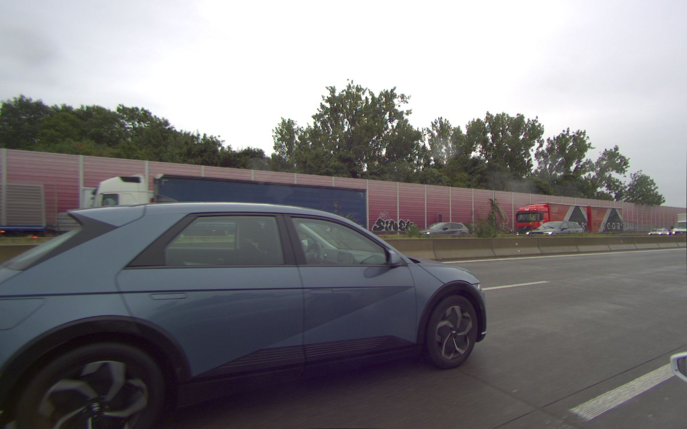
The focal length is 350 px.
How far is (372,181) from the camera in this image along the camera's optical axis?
37.1 metres

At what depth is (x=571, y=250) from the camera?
1833 cm

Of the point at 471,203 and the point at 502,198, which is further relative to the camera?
the point at 502,198

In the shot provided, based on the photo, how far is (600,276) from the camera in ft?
31.2

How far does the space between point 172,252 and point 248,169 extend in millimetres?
29376

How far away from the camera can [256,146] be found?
3781 cm

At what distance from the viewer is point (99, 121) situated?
5225 centimetres

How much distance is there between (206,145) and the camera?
32.9m

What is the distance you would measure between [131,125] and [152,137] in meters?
9.06

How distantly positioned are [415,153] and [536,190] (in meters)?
24.1

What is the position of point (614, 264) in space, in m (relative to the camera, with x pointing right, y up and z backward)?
(9.44, -1.61, -12.40)

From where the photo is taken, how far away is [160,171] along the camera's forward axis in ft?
89.2

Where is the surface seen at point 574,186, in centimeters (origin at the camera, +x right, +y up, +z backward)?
(4062, 520, -6271)

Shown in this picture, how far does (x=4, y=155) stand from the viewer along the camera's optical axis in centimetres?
2279

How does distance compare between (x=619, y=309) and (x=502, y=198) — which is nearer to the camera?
(x=619, y=309)

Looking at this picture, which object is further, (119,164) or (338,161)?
(338,161)

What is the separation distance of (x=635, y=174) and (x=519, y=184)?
3577 centimetres

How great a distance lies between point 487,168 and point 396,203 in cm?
2010

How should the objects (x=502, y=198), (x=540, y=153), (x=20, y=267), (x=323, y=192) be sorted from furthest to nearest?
(x=540, y=153) > (x=502, y=198) > (x=323, y=192) > (x=20, y=267)

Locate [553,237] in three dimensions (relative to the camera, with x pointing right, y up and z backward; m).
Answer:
(10.77, -1.03, -18.29)

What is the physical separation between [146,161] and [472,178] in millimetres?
38267

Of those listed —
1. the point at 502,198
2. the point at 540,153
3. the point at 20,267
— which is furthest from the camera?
the point at 540,153

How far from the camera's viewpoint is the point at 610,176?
76.8 metres
